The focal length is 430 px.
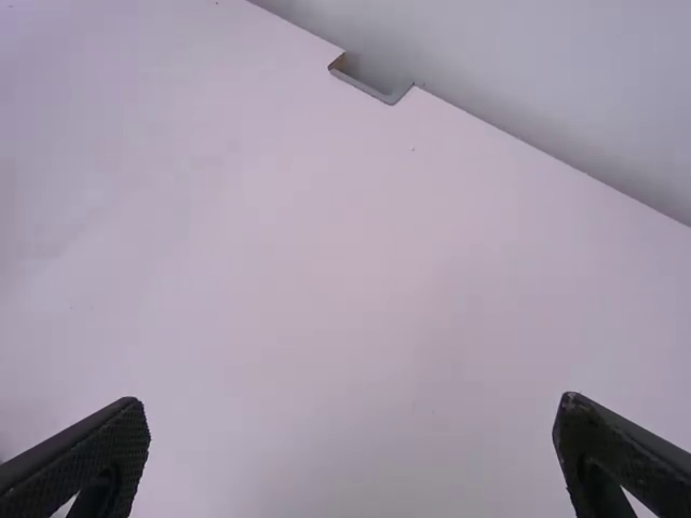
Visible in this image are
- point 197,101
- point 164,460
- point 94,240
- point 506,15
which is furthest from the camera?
point 197,101

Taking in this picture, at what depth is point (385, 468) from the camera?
0.205 metres

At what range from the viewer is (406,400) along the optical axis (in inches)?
8.67

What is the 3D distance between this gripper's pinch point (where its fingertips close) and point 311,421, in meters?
0.127

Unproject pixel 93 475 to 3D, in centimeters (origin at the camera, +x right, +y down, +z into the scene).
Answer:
(-4.6, 3.8, 7.6)

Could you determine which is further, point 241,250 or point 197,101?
point 197,101

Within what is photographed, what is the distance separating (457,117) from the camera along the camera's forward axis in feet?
1.047

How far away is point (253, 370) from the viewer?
8.78 inches

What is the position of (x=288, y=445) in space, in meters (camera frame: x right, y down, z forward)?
(-0.029, 0.089, 0.207)

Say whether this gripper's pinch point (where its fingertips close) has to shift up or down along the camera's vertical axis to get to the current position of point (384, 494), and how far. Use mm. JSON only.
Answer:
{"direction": "down", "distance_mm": 75}

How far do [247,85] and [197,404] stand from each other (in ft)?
0.767

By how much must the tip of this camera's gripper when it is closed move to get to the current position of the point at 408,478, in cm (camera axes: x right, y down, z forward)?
(2.9, 6.9, 10.8)

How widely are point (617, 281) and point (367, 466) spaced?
0.189 meters

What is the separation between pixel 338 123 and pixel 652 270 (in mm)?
230

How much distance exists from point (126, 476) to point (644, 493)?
95mm

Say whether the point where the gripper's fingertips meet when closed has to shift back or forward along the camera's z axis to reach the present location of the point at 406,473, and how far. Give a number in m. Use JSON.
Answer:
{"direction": "forward", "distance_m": 0.109}

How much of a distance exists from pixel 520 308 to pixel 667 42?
170mm

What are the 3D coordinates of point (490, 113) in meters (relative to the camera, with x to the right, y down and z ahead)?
(0.113, -0.119, 0.333)

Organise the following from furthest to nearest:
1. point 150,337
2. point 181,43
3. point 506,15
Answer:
point 181,43, point 506,15, point 150,337

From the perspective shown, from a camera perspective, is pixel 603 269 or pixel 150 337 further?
pixel 603 269

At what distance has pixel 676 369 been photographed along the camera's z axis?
23.6cm

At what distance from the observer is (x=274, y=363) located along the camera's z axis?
22.5cm

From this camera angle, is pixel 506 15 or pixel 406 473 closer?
pixel 406 473

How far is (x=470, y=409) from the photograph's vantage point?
220 millimetres

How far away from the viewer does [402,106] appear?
32.1cm

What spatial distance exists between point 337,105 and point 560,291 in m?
0.203

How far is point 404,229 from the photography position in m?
0.269
